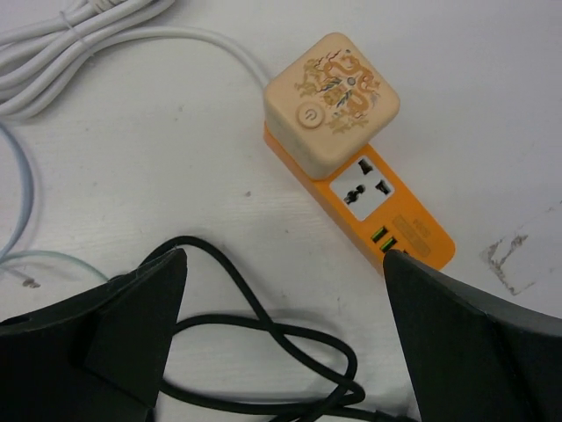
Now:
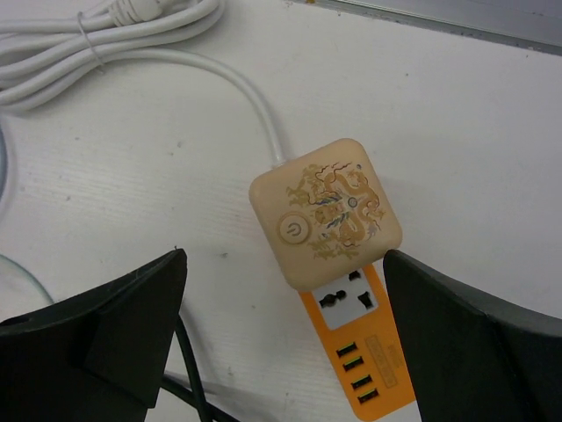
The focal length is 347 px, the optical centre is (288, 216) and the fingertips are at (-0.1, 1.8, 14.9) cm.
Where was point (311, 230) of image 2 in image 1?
[324, 112]
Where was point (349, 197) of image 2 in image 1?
[348, 77]
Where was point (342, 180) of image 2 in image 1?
[338, 66]
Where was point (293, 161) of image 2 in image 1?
[293, 63]
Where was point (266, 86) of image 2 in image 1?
[240, 37]
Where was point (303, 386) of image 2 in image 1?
[351, 288]
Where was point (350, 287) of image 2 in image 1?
[367, 179]
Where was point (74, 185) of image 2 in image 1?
[96, 171]
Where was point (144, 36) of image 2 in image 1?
[124, 17]
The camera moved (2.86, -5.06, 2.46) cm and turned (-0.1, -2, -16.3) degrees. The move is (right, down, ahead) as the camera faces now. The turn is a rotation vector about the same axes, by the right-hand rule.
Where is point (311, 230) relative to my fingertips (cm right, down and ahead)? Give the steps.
Match in image 1: (324, 112)
Lens distortion: small
With the camera's turn undone = (324, 112) rotated by (0.1, 2, 16.3) degrees = (364, 127)
Disparity in y = 127 - 230 = -103 px
Pixels from centre = 127 - 216 = -89 px
Depth = (focal length * move down - pixels from centre * move ahead) / disparity = (347 * (-5.06) - (-89) * 2.46) / (-103) = (-1755.82 - (-218.94)) / (-103) = -1536.88 / (-103) = 14.9 cm
Right of the camera = (x - centre x) * depth / focal length = (311 - 288) * 14.9 / 347 = 1.0 cm
Down from the camera = (y - centre y) * depth / focal length = (230 - 216) * 14.9 / 347 = 0.6 cm
From the fingertips = (right, down, depth) - fingertips = (1.0, 0.6, 14.9) - (-0.1, 1.8, 14.9) = (1.1, -1.2, 0.0) cm
Between the fingers? maybe
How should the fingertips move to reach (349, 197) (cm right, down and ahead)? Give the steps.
Match in image 1: (348, 77)
Lens distortion: small
With the camera's turn undone = (348, 77) rotated by (0.1, 2, 16.3) degrees = (398, 99)
Disparity in y = 99 - 197 = -98 px
Pixels from centre = 99 - 216 = -117 px
Depth = (focal length * move down - pixels from centre * move ahead) / disparity = (347 * (-5.06) - (-117) * 2.46) / (-98) = (-1755.82 - (-287.82)) / (-98) = -1468 / (-98) = 15.0 cm
Right of the camera = (x - centre x) * depth / focal length = (349 - 288) * 15.0 / 347 = 2.6 cm
Down from the camera = (y - centre y) * depth / focal length = (197 - 216) * 15.0 / 347 = -0.8 cm
From the fingertips = (right, down, depth) - fingertips = (2.6, -0.8, 15.0) - (-0.1, 1.8, 14.9) = (2.7, -2.6, 0.1) cm
Between the fingers? no
